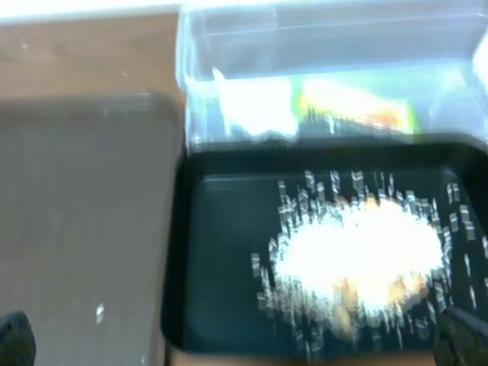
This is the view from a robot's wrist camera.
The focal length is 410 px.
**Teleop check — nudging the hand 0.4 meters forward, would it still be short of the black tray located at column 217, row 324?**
No

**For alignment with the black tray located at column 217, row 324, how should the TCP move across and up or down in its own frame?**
0.007 meters to the left; 0.144 meters down

